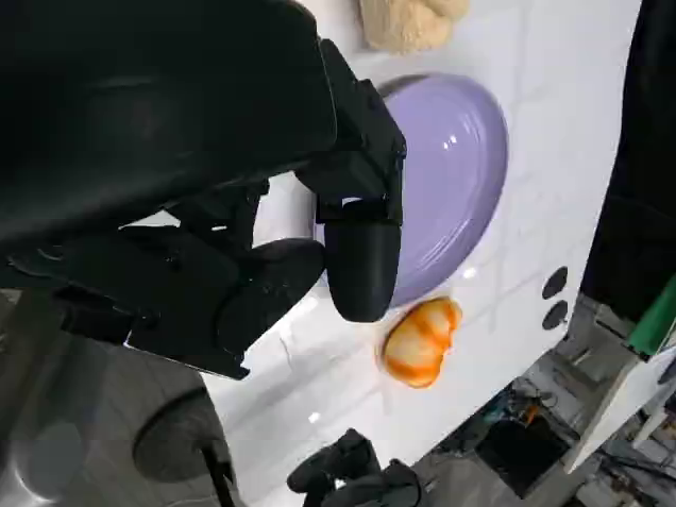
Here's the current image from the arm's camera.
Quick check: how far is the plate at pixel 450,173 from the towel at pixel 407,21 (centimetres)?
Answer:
I'd say 15.6cm.
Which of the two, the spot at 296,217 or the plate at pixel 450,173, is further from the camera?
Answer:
The plate at pixel 450,173 lies farther out.
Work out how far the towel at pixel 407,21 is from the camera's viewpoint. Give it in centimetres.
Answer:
It's 22.5cm away.
